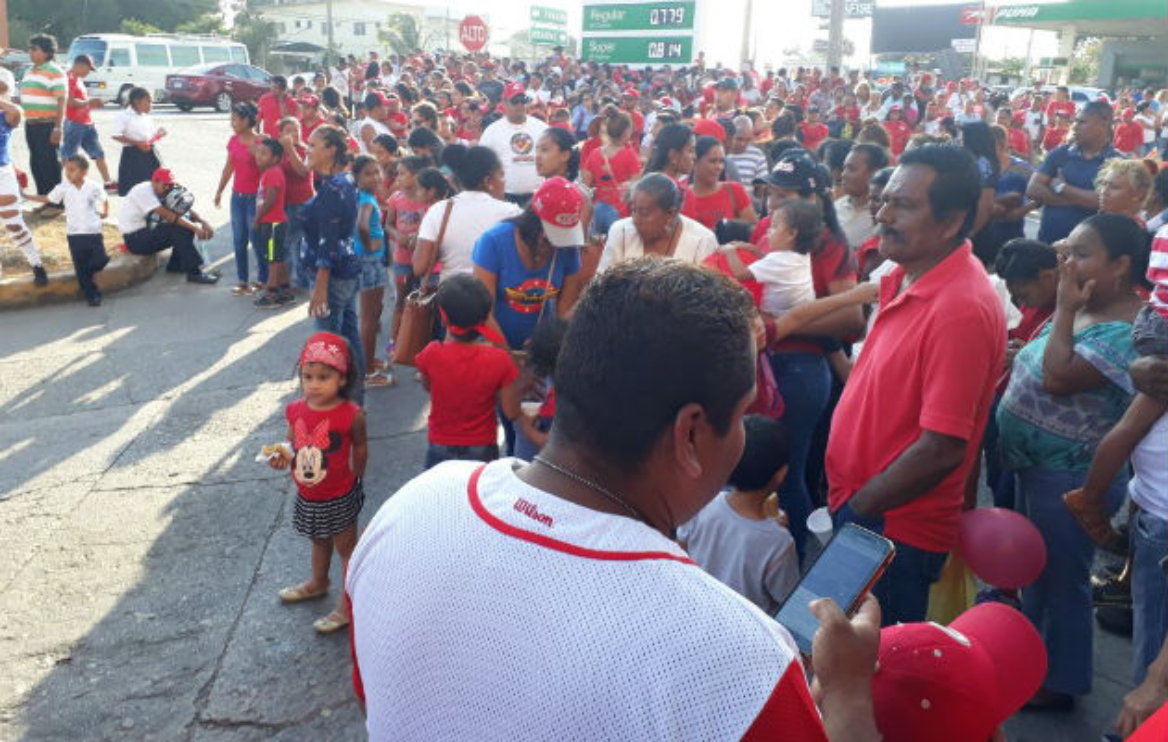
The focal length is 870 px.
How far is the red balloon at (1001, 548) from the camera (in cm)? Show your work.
Edge pixels: (957, 549), (1046, 549)
True span ≈ 27.5 cm
Span in the image = 1046 - 957 = 89 px
Depth = focal length · true span / span in the image = 870 · 27.5 / 89 = 268.8 cm
